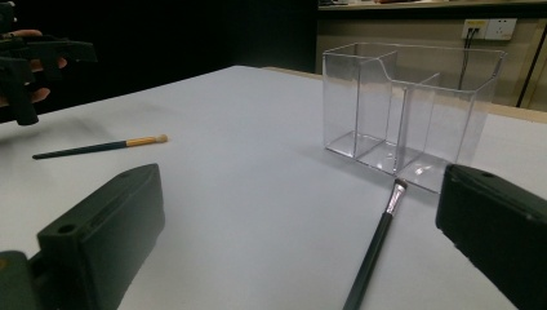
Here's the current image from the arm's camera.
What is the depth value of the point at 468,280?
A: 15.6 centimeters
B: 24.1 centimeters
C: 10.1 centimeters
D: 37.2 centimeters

A

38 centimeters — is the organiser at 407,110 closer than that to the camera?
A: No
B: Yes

B

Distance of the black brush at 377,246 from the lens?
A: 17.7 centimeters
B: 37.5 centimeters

A

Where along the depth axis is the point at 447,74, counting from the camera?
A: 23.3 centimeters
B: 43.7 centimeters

A

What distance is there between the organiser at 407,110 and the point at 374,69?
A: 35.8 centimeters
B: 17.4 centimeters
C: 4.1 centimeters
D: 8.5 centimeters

C

